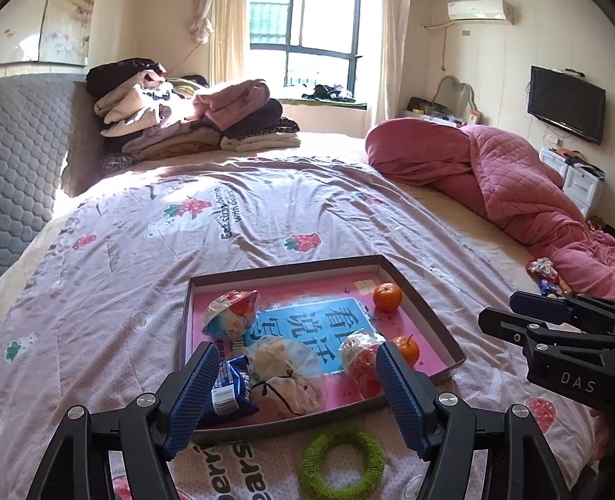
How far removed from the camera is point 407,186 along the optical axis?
84.7 cm

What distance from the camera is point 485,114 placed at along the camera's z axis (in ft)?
6.79

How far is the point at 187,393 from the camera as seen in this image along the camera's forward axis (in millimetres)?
73

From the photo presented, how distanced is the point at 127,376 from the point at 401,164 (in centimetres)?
93.6

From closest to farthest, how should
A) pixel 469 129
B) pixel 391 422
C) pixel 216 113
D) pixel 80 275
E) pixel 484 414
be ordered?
pixel 484 414 → pixel 391 422 → pixel 80 275 → pixel 469 129 → pixel 216 113

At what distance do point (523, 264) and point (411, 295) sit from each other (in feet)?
1.39

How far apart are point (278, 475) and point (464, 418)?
190 mm

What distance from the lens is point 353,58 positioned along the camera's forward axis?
2913 millimetres

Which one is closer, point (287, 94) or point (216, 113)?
point (216, 113)

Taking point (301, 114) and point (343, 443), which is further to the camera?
point (301, 114)

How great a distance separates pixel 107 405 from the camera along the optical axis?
0.19 m

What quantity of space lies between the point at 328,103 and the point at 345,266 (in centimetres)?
278.5

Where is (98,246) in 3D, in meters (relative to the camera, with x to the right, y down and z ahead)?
(-0.430, -0.018, 0.429)

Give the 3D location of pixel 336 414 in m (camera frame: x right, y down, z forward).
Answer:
(0.027, 0.146, 0.204)

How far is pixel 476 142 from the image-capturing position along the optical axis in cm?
78.8

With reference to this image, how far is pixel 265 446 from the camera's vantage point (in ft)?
0.62

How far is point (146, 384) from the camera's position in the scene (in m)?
0.23
